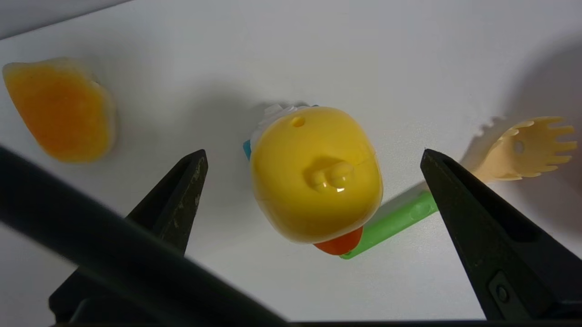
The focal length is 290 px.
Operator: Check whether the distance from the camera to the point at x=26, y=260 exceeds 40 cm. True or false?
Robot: False.
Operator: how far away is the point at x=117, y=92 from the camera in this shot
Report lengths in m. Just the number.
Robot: 0.208
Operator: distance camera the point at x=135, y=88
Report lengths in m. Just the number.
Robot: 0.208
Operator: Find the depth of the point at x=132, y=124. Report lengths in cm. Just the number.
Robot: 20.9
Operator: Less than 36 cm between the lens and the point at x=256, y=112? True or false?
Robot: True.
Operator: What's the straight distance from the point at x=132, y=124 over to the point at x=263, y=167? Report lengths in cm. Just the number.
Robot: 15.4
